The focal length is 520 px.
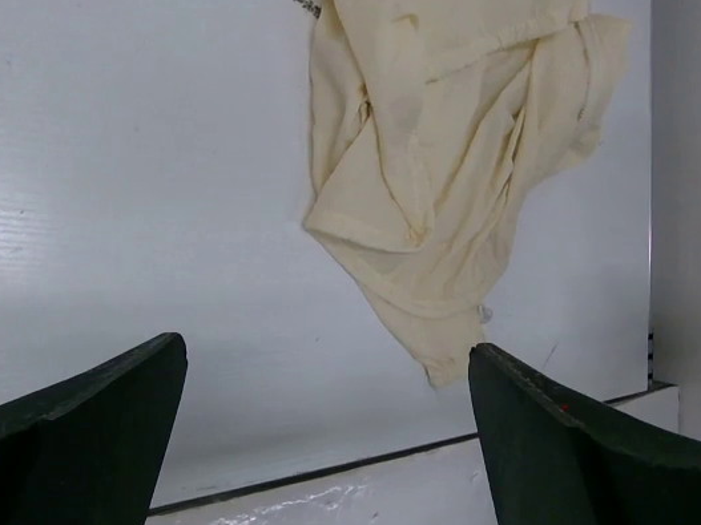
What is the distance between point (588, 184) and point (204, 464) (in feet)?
1.802

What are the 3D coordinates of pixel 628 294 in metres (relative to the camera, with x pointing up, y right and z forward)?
(-0.043, 0.377, 0.707)

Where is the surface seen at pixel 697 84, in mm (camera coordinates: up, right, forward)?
(258, 503, 768)

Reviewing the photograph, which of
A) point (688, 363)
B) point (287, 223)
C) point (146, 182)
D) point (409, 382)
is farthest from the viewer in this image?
point (688, 363)

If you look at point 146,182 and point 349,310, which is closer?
point 146,182

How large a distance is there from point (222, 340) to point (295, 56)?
23.0 cm

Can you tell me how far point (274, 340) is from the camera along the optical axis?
40.7cm

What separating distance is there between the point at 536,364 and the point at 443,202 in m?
0.251

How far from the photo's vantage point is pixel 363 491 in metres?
0.445

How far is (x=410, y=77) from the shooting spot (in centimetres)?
39.9

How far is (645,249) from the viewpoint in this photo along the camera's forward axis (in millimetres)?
733

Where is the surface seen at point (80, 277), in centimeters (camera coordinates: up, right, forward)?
(-0.9, -17.2, 33.0)

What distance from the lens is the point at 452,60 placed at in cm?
45.3

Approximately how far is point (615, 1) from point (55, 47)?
68.0 cm

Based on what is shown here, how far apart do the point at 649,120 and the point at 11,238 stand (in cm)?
78.2

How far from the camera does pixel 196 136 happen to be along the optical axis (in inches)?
14.76

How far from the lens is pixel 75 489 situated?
8.9 centimetres

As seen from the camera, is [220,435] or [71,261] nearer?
[71,261]

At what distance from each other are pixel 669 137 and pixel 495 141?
1.563 ft

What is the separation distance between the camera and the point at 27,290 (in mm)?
313

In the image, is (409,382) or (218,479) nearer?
(218,479)

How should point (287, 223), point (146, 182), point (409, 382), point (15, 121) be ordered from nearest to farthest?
point (15, 121) < point (146, 182) < point (287, 223) < point (409, 382)

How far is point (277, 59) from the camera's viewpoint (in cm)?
41.2
